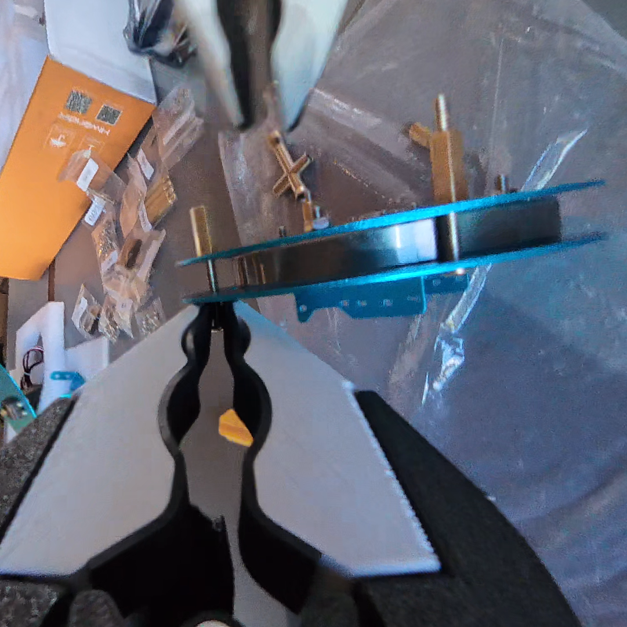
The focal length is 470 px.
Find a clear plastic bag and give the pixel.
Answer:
(567, 423)

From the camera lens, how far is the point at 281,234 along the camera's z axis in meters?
0.26

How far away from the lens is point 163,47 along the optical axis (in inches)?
13.05

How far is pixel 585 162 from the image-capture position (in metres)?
0.18

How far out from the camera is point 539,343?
7.16 inches

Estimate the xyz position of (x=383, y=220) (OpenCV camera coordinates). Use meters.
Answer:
(0.012, -0.018, 0.098)

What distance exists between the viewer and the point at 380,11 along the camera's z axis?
0.795 feet

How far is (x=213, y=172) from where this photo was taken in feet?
1.03

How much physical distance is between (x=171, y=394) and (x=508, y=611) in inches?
2.50

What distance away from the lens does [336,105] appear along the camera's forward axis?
0.25 m

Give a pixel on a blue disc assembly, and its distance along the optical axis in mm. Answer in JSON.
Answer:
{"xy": [386, 249], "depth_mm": 103}

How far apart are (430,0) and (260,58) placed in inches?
4.17

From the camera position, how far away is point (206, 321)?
0.12 meters

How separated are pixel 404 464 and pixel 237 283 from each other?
0.07 m

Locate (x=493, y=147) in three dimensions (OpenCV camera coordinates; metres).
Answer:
(0.065, -0.062, 0.201)
